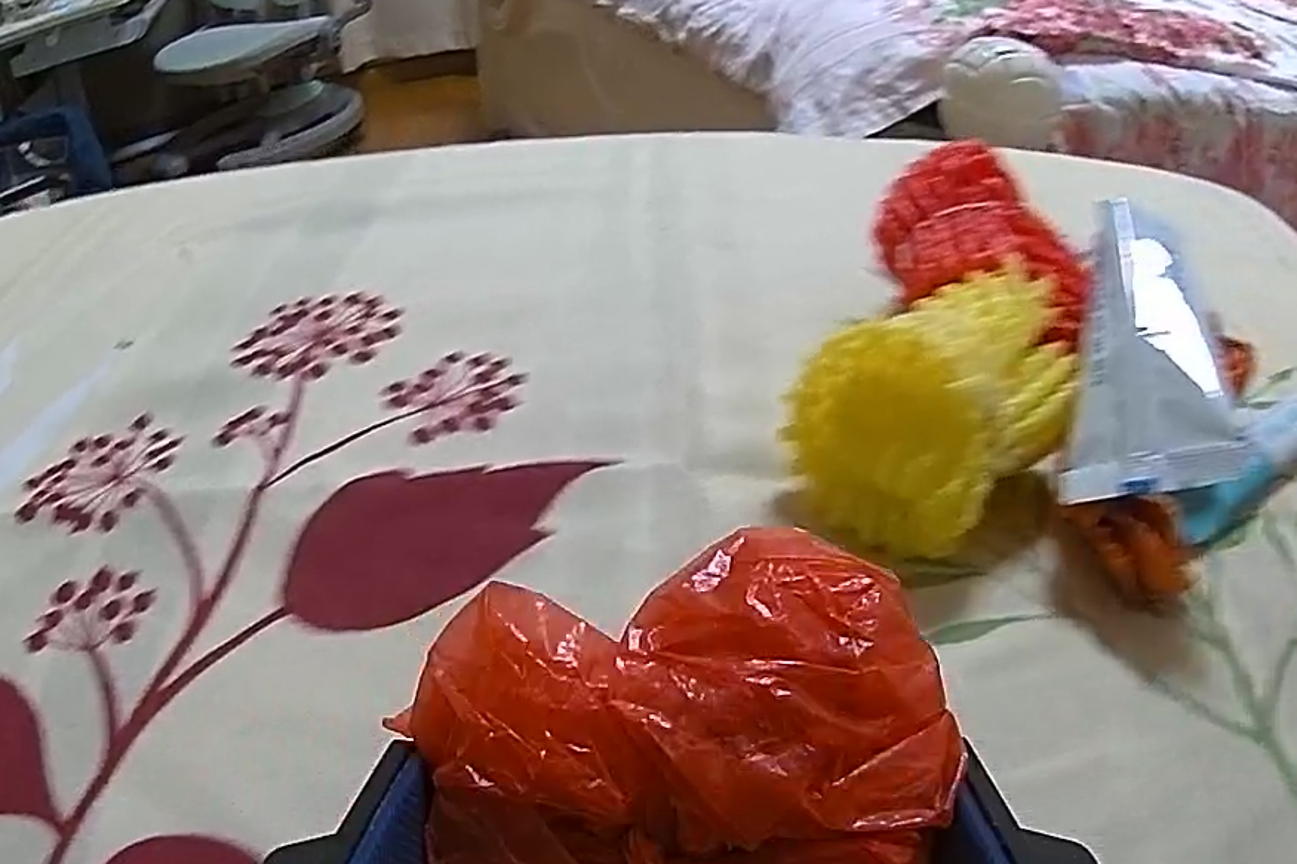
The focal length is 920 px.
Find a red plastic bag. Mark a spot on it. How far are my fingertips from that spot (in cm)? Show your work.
Where the fingertips would meet: at (680, 769), depth ≈ 13.1 cm
Red plastic bag: at (765, 753), depth ≈ 9.5 cm
Forward = object depth - fingertip depth = 9.5 - 13.1 = -3.6 cm
Right of the fingertips ≈ 0.9 cm
Down from the fingertips ≈ -1.1 cm
Distance = √(forward² + right² + down²) = √((-3.6)² + 0.9² + (-1.1)²) = 3.9 cm
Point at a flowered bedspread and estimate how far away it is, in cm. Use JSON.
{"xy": [1268, 77], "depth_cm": 74.5}
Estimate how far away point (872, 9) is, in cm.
65.3
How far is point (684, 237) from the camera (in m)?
0.321
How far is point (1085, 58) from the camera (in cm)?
65.6
